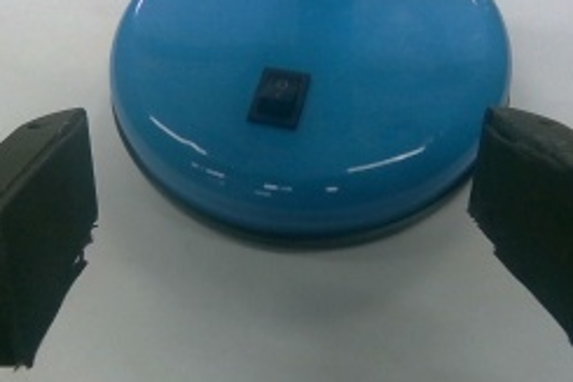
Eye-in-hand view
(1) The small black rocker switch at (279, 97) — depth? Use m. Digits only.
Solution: 0.157
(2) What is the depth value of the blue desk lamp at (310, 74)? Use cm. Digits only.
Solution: 16.4
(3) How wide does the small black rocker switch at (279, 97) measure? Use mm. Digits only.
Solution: 15
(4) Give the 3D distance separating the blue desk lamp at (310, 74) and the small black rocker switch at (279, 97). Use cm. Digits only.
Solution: 1.5
